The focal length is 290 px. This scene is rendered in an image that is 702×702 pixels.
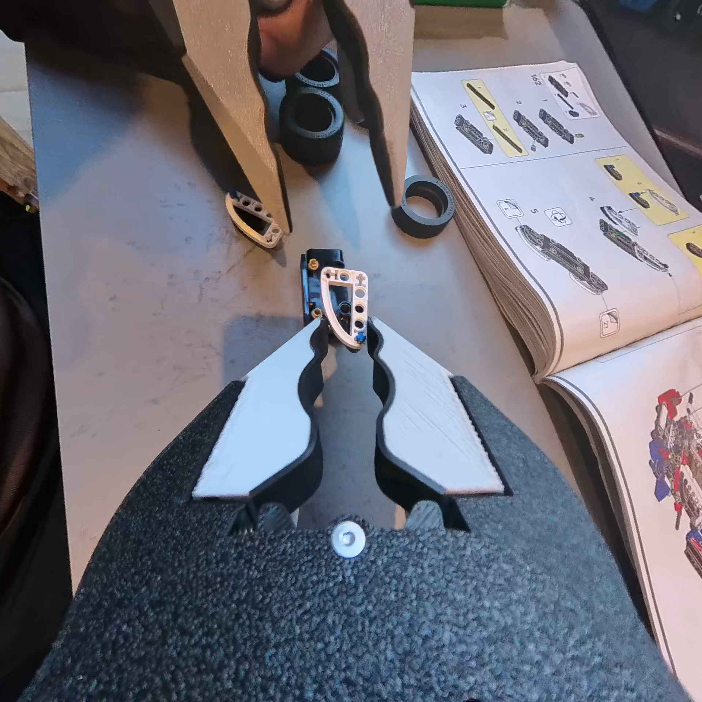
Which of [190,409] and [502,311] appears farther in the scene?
[502,311]

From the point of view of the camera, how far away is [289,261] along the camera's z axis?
0.621 ft

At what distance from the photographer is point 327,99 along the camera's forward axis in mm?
198

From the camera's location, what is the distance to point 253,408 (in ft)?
0.28

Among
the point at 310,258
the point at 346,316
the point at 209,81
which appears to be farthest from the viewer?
the point at 310,258

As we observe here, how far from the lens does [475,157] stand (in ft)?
0.71

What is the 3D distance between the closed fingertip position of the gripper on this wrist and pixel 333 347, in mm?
32

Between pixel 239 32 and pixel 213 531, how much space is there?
5.83 inches

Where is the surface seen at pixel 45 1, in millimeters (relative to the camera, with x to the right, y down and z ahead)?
(-189, -216, 182)

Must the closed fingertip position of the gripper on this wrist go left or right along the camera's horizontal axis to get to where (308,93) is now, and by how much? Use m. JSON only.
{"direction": "left", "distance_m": 0.028}

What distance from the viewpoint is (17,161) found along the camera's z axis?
67.1cm

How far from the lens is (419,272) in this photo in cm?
20.4

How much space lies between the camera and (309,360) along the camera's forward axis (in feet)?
0.34

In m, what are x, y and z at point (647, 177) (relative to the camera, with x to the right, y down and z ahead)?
(0.247, -0.145, 0.245)

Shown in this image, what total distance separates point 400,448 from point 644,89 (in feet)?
1.43

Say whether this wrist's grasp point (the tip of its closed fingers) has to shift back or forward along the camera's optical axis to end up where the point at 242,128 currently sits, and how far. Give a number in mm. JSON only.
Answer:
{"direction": "back", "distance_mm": 45}

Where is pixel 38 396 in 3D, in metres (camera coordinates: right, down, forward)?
(-0.232, 0.034, 0.218)

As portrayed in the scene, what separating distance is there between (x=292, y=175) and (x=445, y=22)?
23.2 centimetres

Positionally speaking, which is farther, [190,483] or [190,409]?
[190,409]

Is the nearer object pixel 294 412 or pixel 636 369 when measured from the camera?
pixel 294 412

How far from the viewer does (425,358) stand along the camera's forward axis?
106 mm

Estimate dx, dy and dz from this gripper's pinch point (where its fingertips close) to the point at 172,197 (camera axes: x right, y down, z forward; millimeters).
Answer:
(-112, -83, 34)

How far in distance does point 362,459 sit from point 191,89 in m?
0.28

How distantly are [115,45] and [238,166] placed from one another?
4.78 inches

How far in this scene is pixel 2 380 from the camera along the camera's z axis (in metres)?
0.20

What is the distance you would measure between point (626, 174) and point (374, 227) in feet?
0.72

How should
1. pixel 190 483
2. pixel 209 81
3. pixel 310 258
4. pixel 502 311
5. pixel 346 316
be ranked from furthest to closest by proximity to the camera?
pixel 502 311 → pixel 310 258 → pixel 346 316 → pixel 209 81 → pixel 190 483
